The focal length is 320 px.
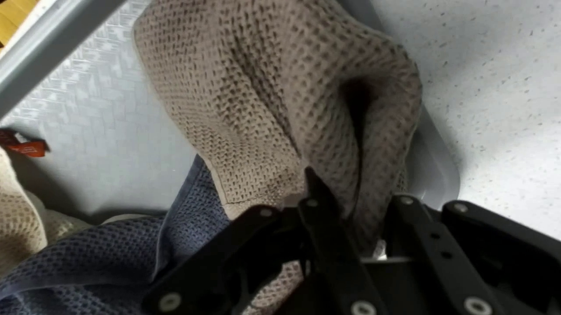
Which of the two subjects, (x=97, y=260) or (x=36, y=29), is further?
(x=97, y=260)

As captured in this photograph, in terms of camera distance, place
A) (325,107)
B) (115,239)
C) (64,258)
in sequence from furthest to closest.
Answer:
(115,239) → (64,258) → (325,107)

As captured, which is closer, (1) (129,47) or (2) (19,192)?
(1) (129,47)

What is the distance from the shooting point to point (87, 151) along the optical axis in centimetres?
25.0

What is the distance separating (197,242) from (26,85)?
0.540 ft

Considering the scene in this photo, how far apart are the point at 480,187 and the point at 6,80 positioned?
37.1cm

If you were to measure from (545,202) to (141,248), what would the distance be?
1.192ft

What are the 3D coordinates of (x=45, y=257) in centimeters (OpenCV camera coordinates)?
(-16.9, 7.4, 22.8)

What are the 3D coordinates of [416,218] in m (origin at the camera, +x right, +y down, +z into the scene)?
(0.044, 0.021, 0.106)

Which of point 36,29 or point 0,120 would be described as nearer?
point 36,29

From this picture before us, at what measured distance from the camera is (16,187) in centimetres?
24.2

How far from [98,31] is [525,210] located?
0.381 m

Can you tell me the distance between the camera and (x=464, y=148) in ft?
0.864

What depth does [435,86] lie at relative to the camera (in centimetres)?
23.5

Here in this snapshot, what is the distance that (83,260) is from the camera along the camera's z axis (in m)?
0.241

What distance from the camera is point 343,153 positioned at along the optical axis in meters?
0.130

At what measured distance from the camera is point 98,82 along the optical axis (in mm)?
222

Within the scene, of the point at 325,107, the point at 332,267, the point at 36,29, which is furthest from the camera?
the point at 36,29

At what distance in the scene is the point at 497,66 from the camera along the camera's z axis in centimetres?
22.9

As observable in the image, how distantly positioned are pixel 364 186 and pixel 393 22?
5.32 inches

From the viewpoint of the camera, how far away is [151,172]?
0.261m

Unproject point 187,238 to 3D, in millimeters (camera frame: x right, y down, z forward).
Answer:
(-79, 70, 265)

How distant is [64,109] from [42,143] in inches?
1.44
